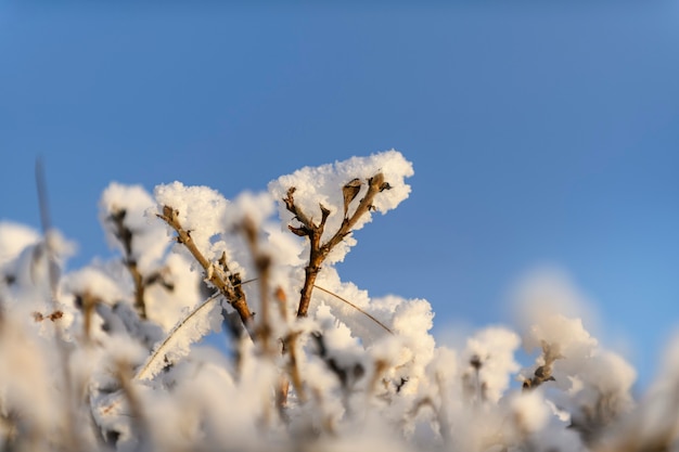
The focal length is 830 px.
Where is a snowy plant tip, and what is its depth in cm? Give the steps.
Position in the image: (344, 188)
Endpoints: (276, 198), (412, 173)
Size in the image = √((412 − 276)² + (198 − 173)²) = 138 px
Physical size ≈ 3.6 cm
Depth = focal length × physical size / size in the image = 830 × 3.6 / 138 = 21.7 cm
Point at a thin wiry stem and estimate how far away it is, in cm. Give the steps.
Position in the image: (169, 338)
Endpoints: (136, 378), (216, 293)
Size in the image = √((216 − 136)² + (378 − 293)²) = 117 px
Physical size ≈ 2.7 cm
Depth = focal length × physical size / size in the image = 830 × 2.7 / 117 = 19.2 cm
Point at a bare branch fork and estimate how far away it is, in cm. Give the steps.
Position in the image: (319, 229)
Endpoints: (297, 315), (379, 172)
Size in the image = √((379 − 297)² + (315 − 172)²) = 165 px
Physical size ≈ 4.2 cm
Depth = focal length × physical size / size in the image = 830 × 4.2 / 165 = 21.1 cm
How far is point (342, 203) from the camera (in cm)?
21.5
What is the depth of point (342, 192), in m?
0.21
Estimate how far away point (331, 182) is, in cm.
21.3
